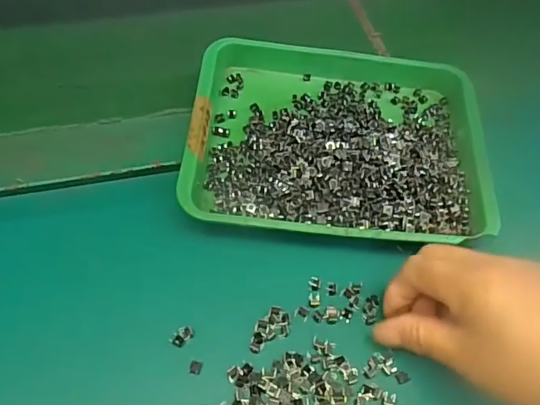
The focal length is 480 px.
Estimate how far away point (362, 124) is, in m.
0.349
